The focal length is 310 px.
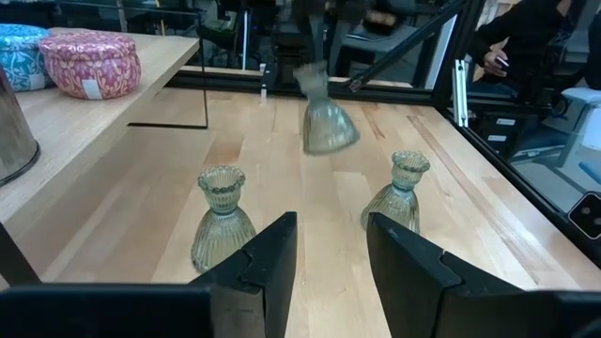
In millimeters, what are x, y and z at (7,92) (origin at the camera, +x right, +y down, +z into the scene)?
(-147, -39, 150)

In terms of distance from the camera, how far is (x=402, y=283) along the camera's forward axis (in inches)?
2.99

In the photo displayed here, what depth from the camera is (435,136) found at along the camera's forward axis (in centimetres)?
59.1

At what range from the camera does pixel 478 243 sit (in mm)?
354

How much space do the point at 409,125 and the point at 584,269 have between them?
1.200ft

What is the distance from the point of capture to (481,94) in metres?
0.77

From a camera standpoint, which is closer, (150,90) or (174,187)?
(150,90)

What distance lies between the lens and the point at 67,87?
22.9 centimetres

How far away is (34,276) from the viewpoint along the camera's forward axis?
143 mm

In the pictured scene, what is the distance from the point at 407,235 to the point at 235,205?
0.21 m

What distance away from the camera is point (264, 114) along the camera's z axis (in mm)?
605

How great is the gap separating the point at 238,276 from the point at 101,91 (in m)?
0.23

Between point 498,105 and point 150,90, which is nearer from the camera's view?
point 150,90

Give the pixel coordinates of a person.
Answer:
[526,38]

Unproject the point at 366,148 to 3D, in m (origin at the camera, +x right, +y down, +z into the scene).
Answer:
(0.109, -0.040, 0.524)

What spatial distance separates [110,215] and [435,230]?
37.8cm

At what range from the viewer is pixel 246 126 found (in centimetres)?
55.4

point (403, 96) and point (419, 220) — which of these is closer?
point (419, 220)
